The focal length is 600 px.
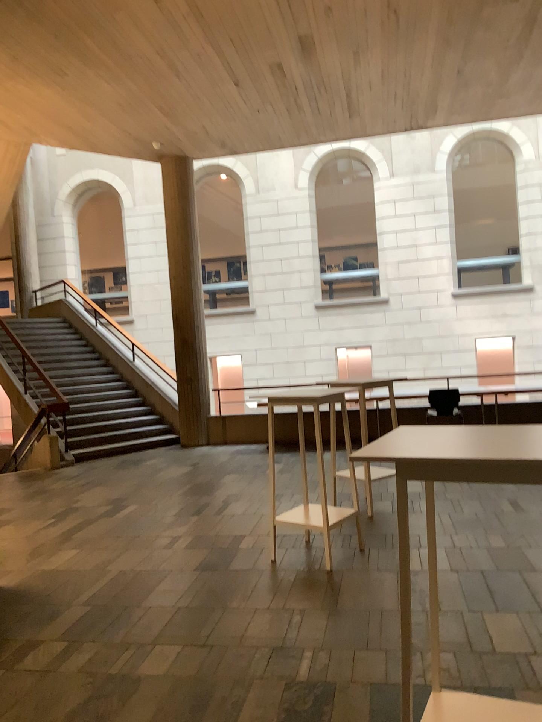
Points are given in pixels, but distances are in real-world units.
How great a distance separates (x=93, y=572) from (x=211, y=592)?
99 centimetres

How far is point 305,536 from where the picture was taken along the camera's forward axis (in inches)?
182

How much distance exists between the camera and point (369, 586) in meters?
3.62

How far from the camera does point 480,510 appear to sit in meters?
4.96

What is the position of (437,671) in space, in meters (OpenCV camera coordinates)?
(0.72, 1.35, 2.61)

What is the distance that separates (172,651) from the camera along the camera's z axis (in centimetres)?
300

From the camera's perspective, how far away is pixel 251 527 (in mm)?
4973

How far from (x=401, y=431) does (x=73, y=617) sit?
253 centimetres

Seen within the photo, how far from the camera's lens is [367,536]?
4.59 metres

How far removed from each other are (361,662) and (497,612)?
0.88 m

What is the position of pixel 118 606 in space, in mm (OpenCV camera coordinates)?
(-914, 1474, 3586)

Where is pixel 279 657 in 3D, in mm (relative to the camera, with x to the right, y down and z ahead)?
(35, 1422, 2869)

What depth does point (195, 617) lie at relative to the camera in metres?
3.36

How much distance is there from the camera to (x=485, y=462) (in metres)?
1.51

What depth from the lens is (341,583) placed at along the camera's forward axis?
12.1 ft
